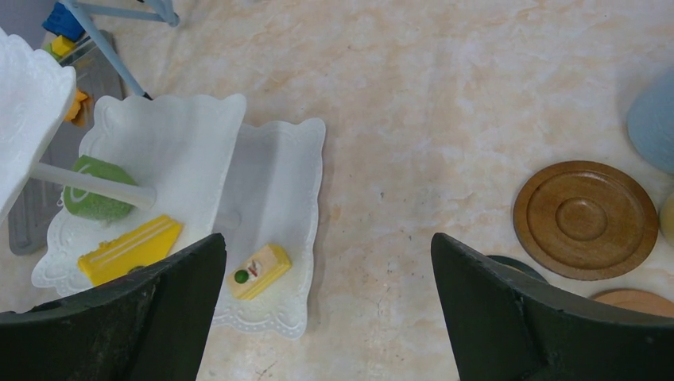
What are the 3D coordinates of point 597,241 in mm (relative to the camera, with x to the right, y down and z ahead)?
(231, 43, 302)

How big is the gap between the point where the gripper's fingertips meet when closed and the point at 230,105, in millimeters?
195

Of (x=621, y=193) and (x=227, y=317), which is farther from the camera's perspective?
(x=227, y=317)

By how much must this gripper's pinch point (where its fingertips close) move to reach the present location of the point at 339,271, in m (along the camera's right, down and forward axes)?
(0.007, 0.065, 0.225)

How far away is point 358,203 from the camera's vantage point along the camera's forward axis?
0.388 metres

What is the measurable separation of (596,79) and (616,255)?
17.7cm

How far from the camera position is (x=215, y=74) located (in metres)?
0.510

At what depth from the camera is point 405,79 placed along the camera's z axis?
1.344ft

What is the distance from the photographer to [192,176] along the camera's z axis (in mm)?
297

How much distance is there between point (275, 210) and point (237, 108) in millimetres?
152

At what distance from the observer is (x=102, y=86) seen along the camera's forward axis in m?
0.588

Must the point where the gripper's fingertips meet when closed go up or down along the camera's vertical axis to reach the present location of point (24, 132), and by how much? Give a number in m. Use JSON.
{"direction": "up", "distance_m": 0.053}

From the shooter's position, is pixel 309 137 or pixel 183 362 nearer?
pixel 183 362

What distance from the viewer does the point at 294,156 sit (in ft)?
1.369

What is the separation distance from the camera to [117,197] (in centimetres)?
28.8

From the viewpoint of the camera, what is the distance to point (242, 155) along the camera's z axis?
1.461 feet

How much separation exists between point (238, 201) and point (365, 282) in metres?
0.190

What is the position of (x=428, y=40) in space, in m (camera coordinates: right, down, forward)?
(0.110, -0.185, 0.414)

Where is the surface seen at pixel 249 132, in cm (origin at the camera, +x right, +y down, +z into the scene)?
(-11.5, -7.9, 44.8)

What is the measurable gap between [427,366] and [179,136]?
318 mm

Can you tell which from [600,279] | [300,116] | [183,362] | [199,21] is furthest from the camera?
[199,21]

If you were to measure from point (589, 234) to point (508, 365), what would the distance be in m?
0.289

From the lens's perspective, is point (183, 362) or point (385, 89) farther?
point (385, 89)

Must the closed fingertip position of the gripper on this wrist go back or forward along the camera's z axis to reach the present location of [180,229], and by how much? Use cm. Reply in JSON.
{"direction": "forward", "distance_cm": 14.0}

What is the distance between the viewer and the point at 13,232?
21.41 inches

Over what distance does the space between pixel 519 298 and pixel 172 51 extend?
620 millimetres

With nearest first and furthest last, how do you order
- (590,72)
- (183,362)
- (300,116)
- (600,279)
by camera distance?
(183,362)
(600,279)
(590,72)
(300,116)
